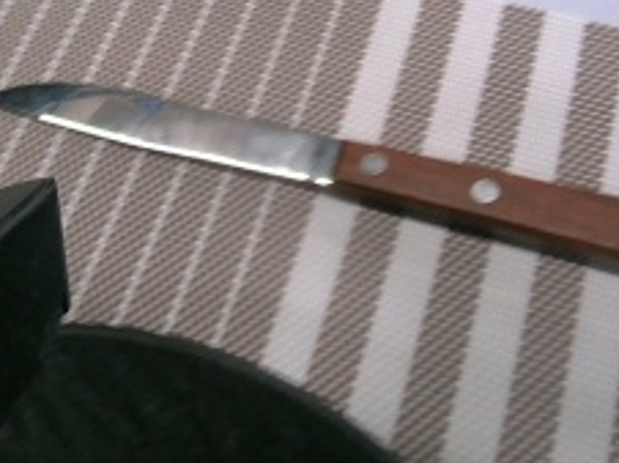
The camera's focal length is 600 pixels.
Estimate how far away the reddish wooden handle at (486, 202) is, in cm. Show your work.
Actual size ≈ 1.3 cm
Edges: (481, 225), (494, 171)
Size in the image = √((494 − 481)² + (225 − 171)²) = 56 px
Depth = focal length × actual size / size in the image = 600 × 1.3 / 56 = 13.9 cm
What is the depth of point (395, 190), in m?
0.143
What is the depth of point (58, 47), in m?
0.180
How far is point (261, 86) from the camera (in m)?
0.169
